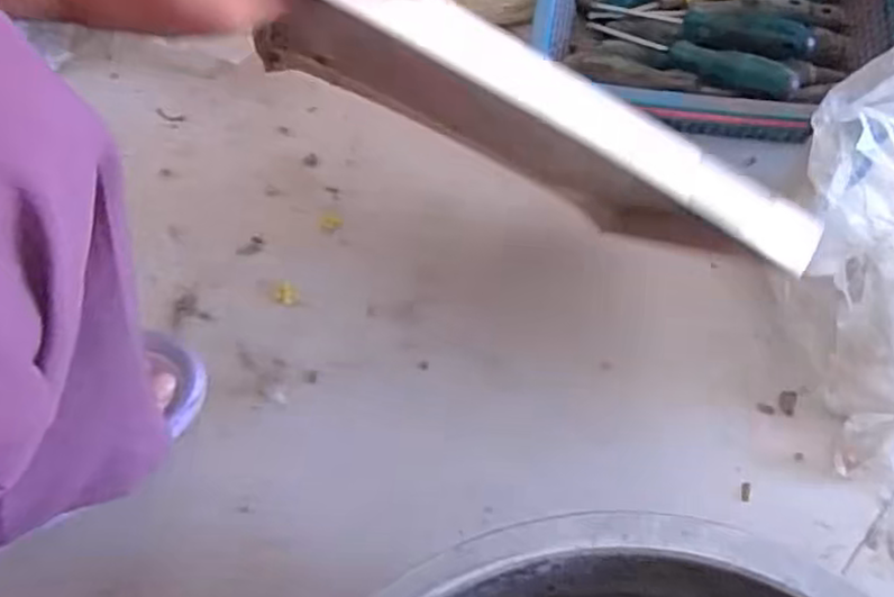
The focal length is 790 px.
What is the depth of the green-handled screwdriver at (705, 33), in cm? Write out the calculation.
Edge pixels: (618, 13), (818, 47)
True size across the view ≈ 16.1 cm
Apparent size = √((818 − 618)² + (47 − 13)²) = 203 px
Distance from the camera = focal length × true size / apparent size = 790 × 16.1 / 203 = 62.7 cm
